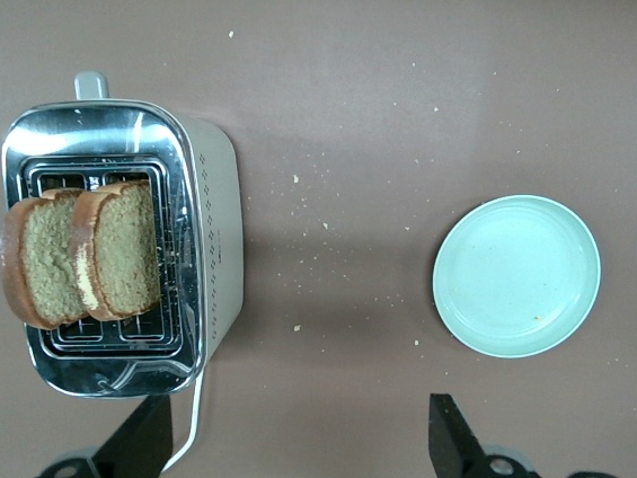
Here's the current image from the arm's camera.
Is the blue plate at (518, 270) less broad than 300 millimeters? Format: JSON

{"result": true}

Horizontal position check: is the blue plate at (518, 270) right or left of the toaster at (91, 142) in the image? Format: JSON

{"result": "right"}

Toward the blue plate at (518, 270): must the bread slice at (34, 245) shift left or right in the frame? Format: JSON

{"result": "right"}

